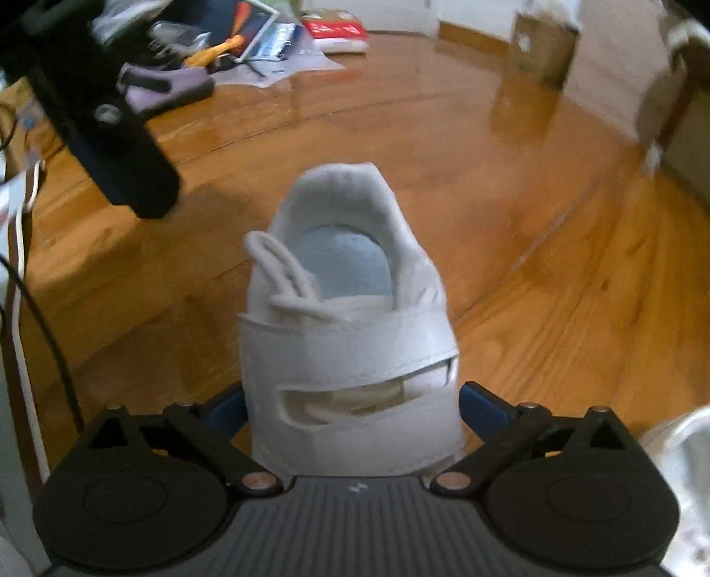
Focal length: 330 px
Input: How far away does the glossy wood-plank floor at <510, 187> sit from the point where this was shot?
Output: 308 millimeters
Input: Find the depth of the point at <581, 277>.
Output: 240 millimeters
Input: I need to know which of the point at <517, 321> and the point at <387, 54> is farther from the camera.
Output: The point at <387, 54>
